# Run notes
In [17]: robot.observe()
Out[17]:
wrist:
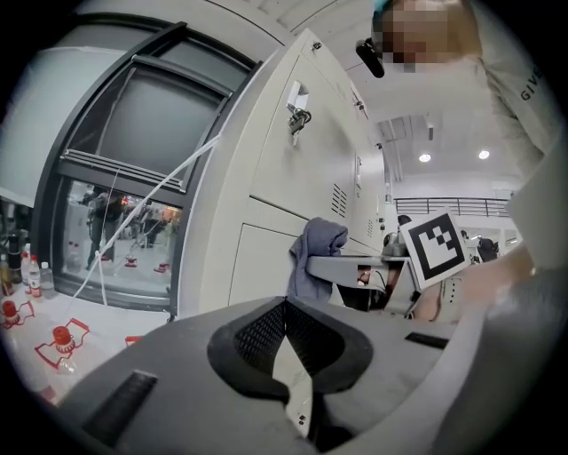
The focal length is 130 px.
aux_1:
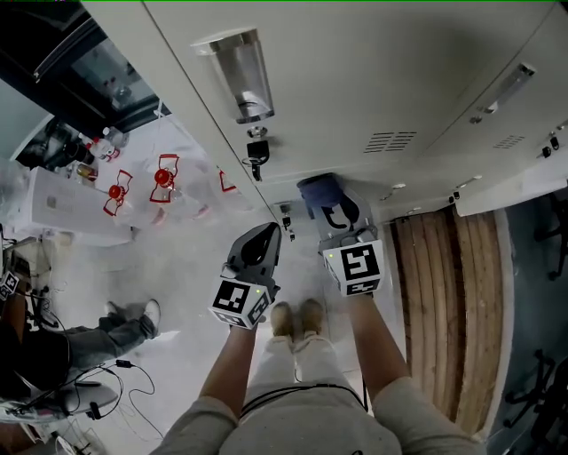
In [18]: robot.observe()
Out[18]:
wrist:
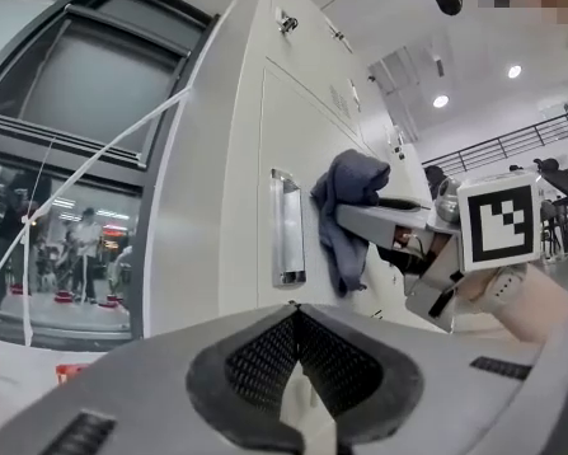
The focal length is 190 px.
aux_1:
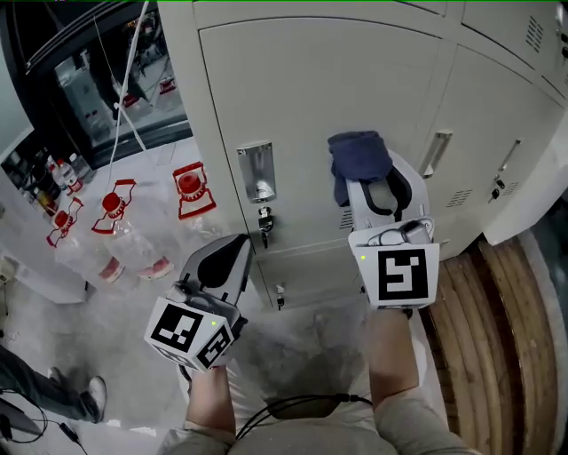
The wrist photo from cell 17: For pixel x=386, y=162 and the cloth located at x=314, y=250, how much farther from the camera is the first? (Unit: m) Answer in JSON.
{"answer_m": 4.309}
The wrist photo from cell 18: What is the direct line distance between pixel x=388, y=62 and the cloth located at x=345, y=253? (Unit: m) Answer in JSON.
{"answer_m": 5.730}
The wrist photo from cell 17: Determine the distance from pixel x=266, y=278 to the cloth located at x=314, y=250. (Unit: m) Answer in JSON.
{"answer_m": 0.075}
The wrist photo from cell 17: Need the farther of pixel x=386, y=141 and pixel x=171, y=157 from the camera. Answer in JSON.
{"answer": "pixel x=386, y=141"}
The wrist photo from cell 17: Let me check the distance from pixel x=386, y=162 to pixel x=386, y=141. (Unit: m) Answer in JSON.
{"answer_m": 1.168}
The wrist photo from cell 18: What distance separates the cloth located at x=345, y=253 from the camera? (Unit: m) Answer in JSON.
{"answer_m": 0.198}
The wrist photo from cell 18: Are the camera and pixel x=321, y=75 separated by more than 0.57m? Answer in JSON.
{"answer": false}
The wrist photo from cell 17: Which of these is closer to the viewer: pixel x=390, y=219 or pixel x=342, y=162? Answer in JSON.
{"answer": "pixel x=342, y=162"}
